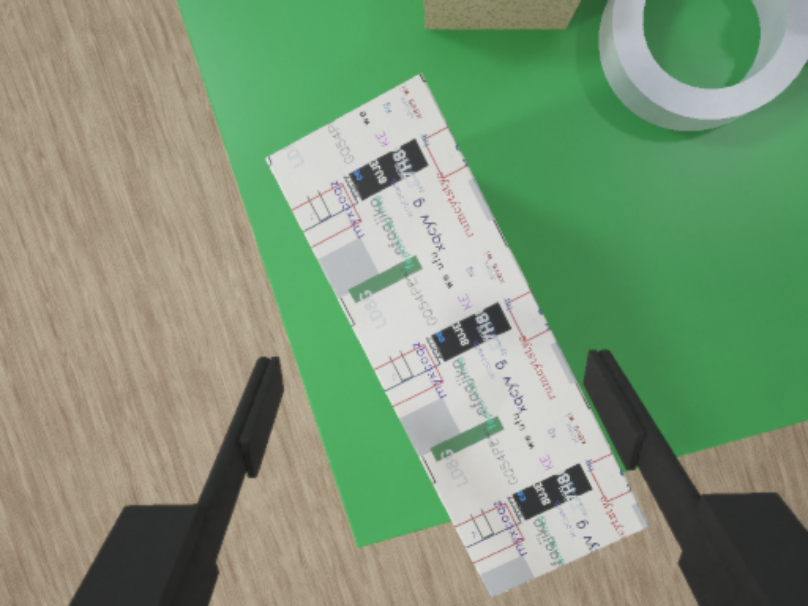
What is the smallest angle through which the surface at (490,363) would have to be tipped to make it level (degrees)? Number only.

0

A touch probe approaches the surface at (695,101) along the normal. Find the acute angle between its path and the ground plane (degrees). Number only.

90

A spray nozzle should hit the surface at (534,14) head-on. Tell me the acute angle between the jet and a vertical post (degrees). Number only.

90

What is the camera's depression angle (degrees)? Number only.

85

